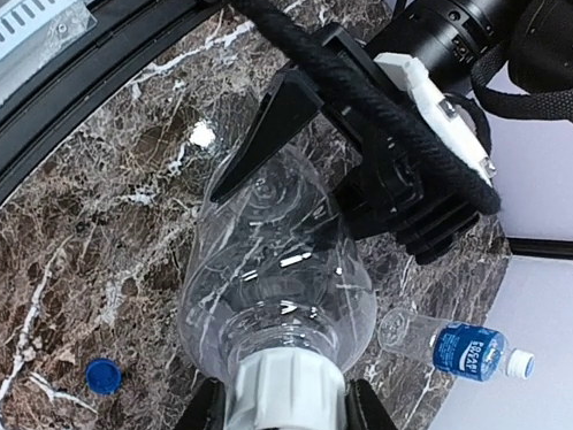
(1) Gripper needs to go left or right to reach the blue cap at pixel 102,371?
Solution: left
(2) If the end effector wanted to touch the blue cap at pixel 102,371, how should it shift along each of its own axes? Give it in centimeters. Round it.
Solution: left by 16 cm; down by 18 cm; forward by 14 cm
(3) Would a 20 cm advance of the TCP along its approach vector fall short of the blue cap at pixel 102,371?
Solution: no
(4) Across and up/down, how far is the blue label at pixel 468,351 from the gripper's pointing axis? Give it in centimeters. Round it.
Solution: right by 20 cm; down by 23 cm
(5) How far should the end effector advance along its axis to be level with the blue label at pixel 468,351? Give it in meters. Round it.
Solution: approximately 0.21 m
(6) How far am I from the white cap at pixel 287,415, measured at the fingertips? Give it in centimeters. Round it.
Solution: approximately 2 cm
